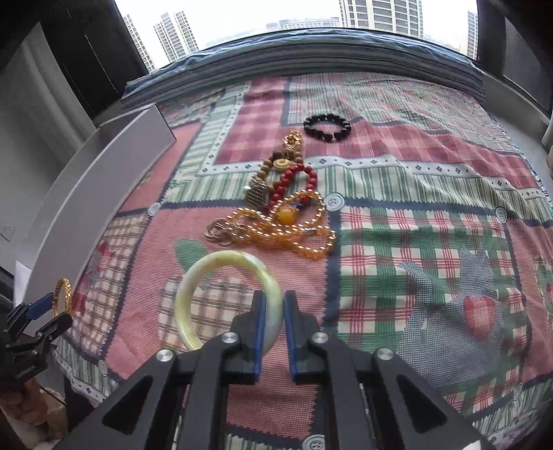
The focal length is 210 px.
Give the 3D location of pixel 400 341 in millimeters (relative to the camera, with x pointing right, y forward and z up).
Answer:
(105, 138, -84)

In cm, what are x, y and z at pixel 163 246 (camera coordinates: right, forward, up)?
(-13.7, 24.1, -0.9)

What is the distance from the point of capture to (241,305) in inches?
7.28

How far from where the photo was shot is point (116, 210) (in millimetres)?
304

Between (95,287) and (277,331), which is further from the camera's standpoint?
(95,287)

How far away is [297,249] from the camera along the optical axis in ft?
0.652

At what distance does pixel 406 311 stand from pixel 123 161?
17.61 inches

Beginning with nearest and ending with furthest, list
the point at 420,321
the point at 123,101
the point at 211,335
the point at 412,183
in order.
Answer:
the point at 420,321, the point at 211,335, the point at 412,183, the point at 123,101

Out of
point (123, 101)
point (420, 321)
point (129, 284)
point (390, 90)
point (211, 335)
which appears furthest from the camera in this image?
point (123, 101)

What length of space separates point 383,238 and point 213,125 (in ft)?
1.226

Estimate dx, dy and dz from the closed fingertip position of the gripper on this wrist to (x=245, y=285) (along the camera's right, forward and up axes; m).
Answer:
(-0.027, 0.065, -0.006)

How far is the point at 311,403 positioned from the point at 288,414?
22 mm

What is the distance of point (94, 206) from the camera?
259mm

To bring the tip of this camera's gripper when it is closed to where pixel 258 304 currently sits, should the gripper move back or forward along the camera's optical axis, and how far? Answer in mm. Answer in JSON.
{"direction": "back", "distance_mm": 26}

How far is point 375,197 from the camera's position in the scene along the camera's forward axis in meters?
0.212

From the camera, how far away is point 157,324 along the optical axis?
189 millimetres

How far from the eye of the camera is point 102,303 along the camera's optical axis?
0.697ft

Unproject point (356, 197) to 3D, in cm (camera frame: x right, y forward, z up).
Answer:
(9.1, 21.7, 4.6)

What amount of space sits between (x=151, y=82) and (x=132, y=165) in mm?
449

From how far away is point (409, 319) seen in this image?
14.6cm

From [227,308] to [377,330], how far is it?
0.442 feet

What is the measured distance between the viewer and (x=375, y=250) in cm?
18.1

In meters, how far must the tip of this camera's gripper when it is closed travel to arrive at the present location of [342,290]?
0.070

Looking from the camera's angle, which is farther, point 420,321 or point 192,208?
point 192,208

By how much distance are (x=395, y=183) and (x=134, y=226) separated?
36.0cm

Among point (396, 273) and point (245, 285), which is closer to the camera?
point (396, 273)

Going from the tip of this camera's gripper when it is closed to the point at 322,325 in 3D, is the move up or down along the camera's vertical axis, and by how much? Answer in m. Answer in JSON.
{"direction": "down", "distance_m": 0.034}
